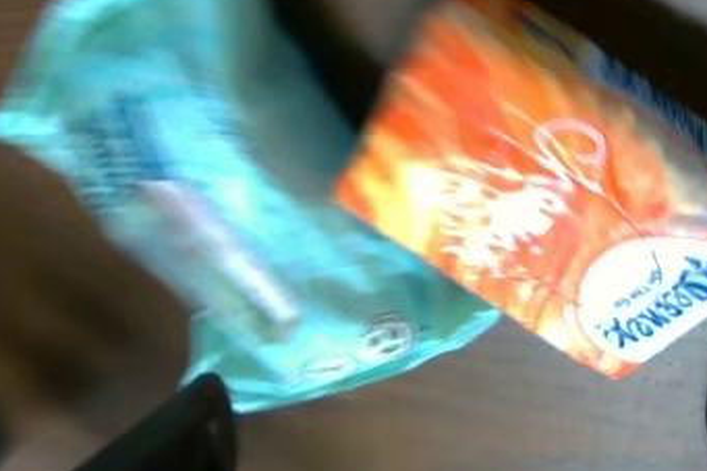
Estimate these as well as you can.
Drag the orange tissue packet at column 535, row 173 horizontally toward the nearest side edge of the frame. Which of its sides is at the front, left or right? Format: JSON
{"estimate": "right"}
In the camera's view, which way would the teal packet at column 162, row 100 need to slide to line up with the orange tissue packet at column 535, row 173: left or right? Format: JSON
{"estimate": "right"}
